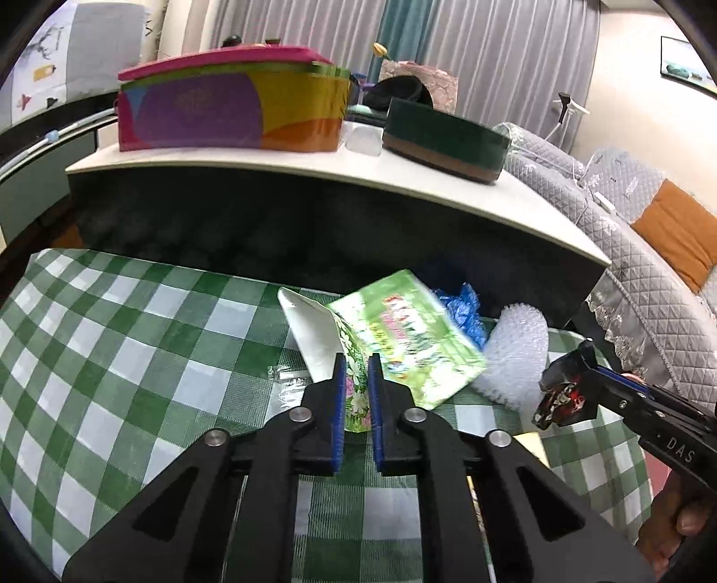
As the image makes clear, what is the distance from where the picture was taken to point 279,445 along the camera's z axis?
0.062m

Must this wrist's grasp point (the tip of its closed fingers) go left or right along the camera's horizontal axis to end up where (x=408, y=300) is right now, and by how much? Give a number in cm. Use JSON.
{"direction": "right", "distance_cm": 3.4}

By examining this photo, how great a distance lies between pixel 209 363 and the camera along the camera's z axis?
0.154 m

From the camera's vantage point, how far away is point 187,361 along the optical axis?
0.494 ft

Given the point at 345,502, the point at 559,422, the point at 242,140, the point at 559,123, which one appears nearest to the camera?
the point at 345,502

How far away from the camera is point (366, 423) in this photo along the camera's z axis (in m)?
0.126

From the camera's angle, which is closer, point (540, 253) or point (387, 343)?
point (387, 343)

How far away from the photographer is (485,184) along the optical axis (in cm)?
25.1

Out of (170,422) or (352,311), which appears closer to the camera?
(170,422)

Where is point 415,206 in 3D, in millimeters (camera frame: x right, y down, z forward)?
(38, -58, 178)

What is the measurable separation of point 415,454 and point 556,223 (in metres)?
0.278

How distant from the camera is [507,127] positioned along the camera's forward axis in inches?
48.14

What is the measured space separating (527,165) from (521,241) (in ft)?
4.110

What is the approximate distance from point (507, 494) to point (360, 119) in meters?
0.590

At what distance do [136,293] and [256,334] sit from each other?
11.9 cm

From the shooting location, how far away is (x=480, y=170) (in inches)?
9.27

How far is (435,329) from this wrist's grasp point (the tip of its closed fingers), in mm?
66

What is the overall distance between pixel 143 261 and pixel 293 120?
18.8cm

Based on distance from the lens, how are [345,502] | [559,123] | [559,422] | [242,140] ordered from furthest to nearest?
[559,123] > [242,140] > [559,422] > [345,502]

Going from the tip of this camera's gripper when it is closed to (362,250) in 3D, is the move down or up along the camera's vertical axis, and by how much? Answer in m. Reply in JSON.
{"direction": "up", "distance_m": 0.065}

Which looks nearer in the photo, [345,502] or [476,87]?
[345,502]

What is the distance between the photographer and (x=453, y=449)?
61 millimetres

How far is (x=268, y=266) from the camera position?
21.2 centimetres

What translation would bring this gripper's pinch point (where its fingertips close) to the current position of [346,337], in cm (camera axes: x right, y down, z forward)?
(-0.6, -1.2, 0.5)

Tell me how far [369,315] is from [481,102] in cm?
215.1

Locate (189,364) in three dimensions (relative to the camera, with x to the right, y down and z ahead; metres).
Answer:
(-0.109, 0.046, 0.150)

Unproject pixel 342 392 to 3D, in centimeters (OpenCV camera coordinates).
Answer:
(-0.6, 3.5, 9.2)
